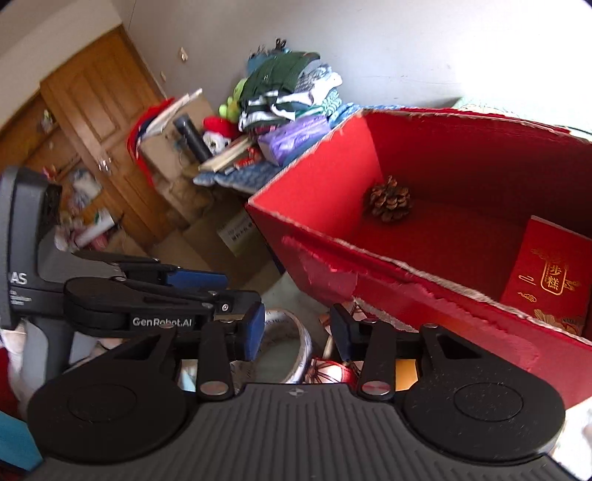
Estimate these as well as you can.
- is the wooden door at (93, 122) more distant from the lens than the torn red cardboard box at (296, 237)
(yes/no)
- yes
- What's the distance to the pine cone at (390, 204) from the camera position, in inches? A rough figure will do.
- 11 in
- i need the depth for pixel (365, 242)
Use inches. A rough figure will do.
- 12 in
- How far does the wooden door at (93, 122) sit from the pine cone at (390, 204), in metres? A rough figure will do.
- 2.29 m
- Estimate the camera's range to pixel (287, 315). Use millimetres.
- 234 mm
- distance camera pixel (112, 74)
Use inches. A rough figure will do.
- 60 in
